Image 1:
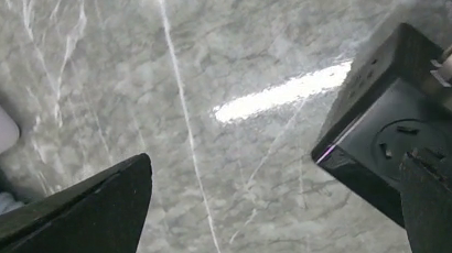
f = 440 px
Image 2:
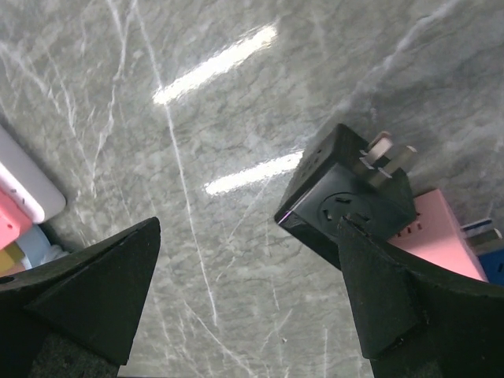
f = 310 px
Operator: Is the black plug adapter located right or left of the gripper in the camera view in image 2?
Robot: Right
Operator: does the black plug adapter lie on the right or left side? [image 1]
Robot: Right
